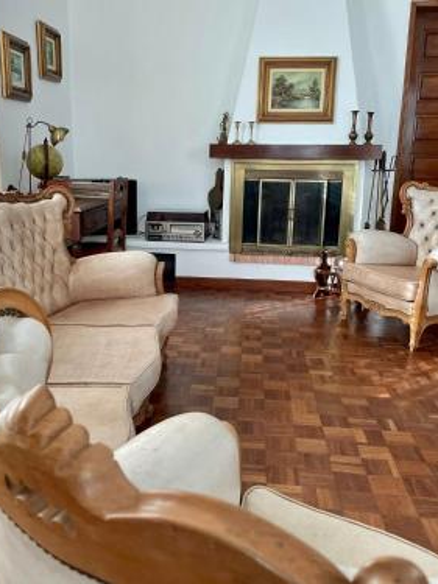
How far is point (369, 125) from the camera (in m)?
4.418
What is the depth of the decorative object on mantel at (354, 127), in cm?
443.4
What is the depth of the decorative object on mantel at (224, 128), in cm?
465.6
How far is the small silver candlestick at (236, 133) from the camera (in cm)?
465.8
